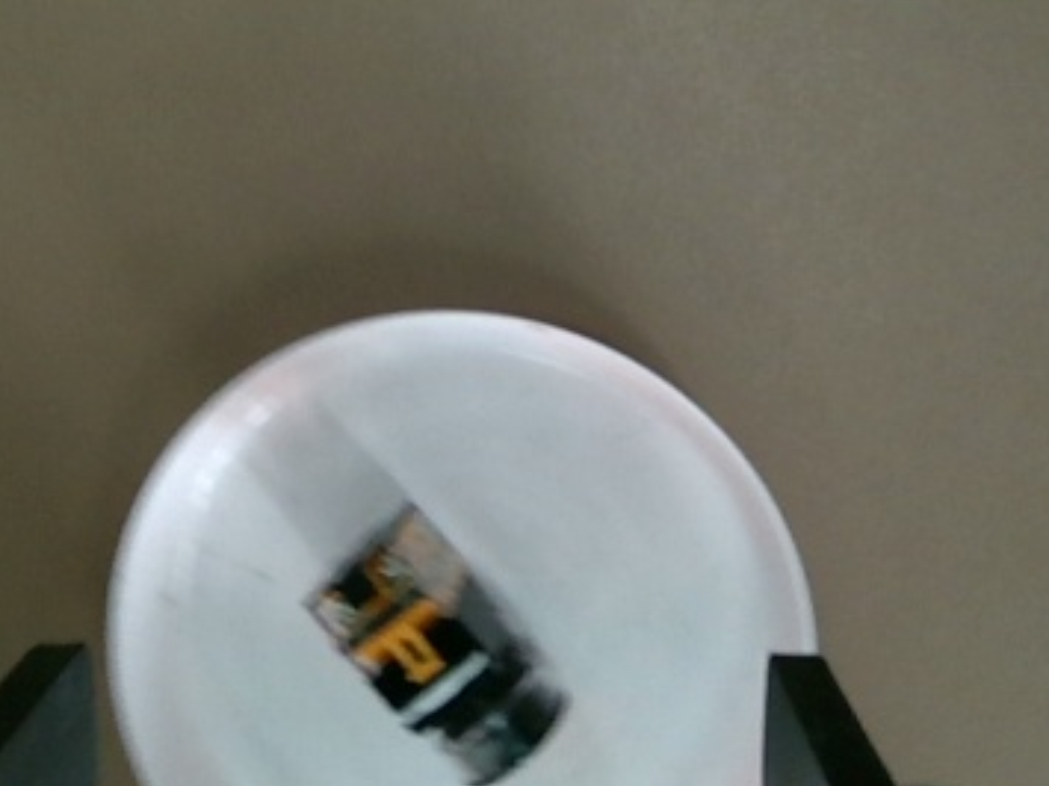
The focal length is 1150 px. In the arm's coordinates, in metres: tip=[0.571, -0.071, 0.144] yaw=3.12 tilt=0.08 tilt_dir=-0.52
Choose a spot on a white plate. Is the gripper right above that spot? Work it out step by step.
White plate: at (589, 494)
Going straight down, the gripper lands at: (505, 448)
Gap right in the image ≈ 0.022 m
Gap up in the image ≈ -0.013 m
Image right, in the arm's axes = (cos(yaw), sin(yaw)) = (cos(3.12), sin(3.12)) = (-1.000, 0.022)
Image up, in the arm's axes = (-sin(yaw), cos(yaw)) = (-0.022, -1.000)
Move = gap right × image right + gap up × image up = 0.022 × (-1.000, 0.022) + (-0.013) × (-0.022, -1.000) = (-0.022, 0.013) m
New position = tip + move = (0.571, -0.071) + (-0.022, 0.013) = (0.549, -0.058) m
Length of the move = √((-0.022)² + 0.013²) = 0.026 m
Lined up (within 0.02 m)? 0.026 ≥ 0.02, so no
